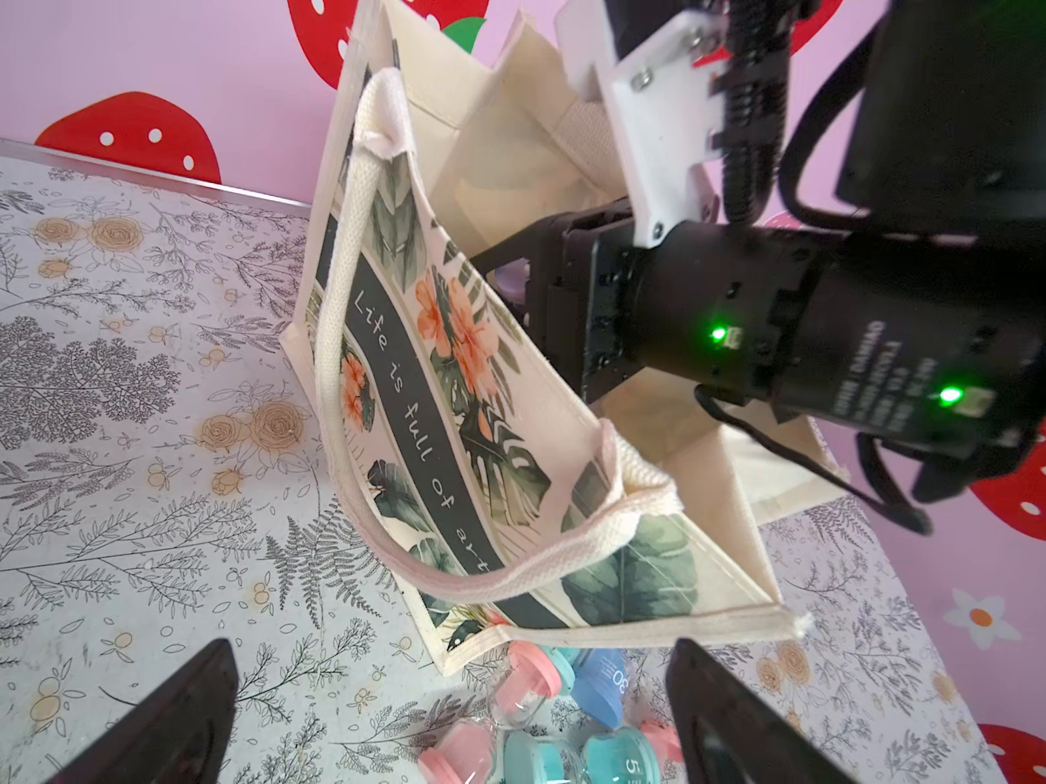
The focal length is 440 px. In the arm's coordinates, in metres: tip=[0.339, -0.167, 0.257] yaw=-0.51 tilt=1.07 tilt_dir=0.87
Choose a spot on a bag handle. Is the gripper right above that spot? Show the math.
Bag handle: pixel (645, 494)
Going straight down, the gripper lands at: (334, 688)
Gap right in the image ≈ 0.059 m
Gap up in the image ≈ 0.041 m
Image right, in the arm's axes = (cos(yaw), sin(yaw)) = (cos(-0.51), sin(-0.51)) = (0.873, -0.488)
Image up, in the arm's axes = (-sin(yaw), cos(yaw)) = (0.488, 0.873)
Move = gap right × image right + gap up × image up = 0.059 × (0.873, -0.488) + 0.041 × (0.488, 0.873) = (0.072, 0.007) m
Goal = tip + move = (0.339, -0.167) + (0.072, 0.007) = (0.411, -0.160) m
Length of the move = √(0.072² + 0.007²) = 0.072 m
Lined up (within 0.02 m)? 0.072 ≥ 0.02, so no
